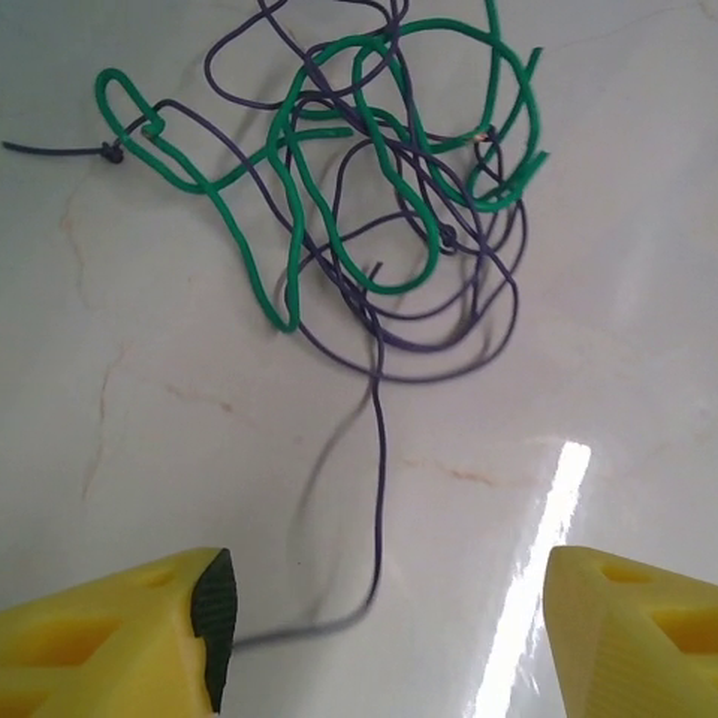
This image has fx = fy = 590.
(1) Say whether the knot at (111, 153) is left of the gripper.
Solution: Yep.
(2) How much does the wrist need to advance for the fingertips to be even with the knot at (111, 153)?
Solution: 12.6 centimeters.
